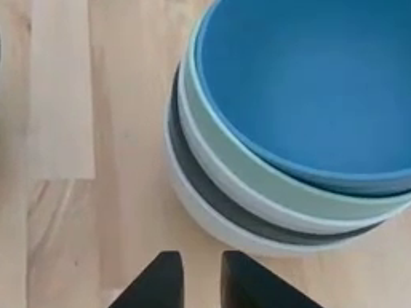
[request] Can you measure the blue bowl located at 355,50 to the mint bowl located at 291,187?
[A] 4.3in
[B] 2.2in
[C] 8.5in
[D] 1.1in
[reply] [A]
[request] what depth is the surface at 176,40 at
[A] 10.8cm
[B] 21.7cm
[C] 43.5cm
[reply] [C]
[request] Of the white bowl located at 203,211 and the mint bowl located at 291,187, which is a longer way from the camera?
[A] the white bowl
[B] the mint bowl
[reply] [A]
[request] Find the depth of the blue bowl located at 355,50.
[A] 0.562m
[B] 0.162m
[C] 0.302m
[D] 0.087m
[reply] [C]
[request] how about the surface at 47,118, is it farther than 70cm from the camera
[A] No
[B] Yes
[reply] [A]
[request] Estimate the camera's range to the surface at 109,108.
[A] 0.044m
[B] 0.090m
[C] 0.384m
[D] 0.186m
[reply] [C]
